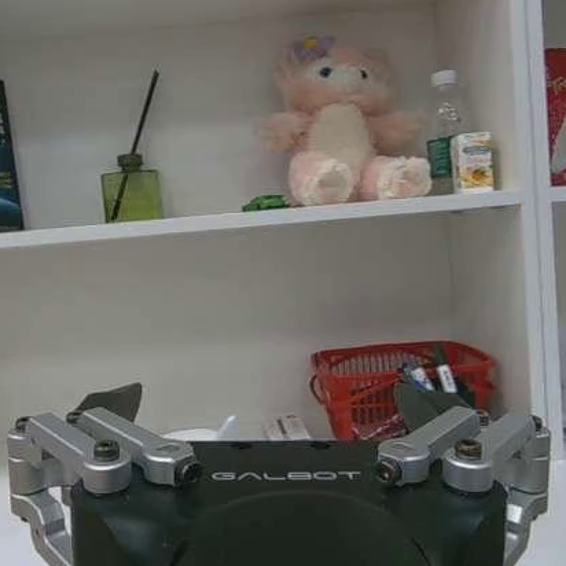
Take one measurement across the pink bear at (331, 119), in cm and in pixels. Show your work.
True size ~ 21.4 cm
Opposite edges: (265, 125), (408, 113)
Size in pixels = sqrt((408 - 265)**2 + (125 - 113)**2) = 144 px
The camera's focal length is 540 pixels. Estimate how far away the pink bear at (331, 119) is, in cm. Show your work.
Depth = focal length * true size / size in pixels = 540 * 21.4 / 144 = 80.2 cm
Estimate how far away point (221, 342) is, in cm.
90.5
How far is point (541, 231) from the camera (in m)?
0.65
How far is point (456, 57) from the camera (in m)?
0.81
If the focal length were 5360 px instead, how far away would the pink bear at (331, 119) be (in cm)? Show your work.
Depth = focal length * true size / size in pixels = 5360 * 21.4 / 144 = 796.6 cm
